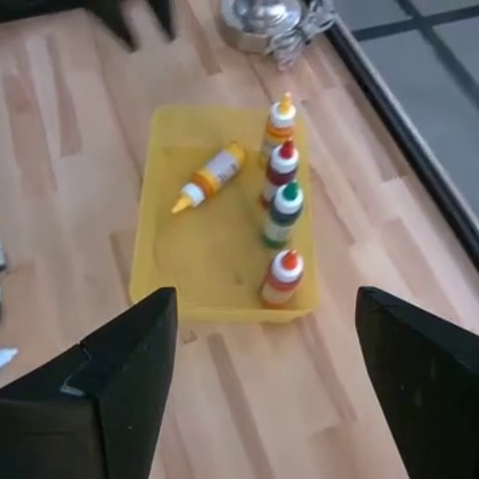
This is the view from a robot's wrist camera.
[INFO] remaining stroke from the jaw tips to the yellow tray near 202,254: 37 centimeters
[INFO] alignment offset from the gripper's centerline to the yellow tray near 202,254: left: 5 centimeters; down: 14 centimeters
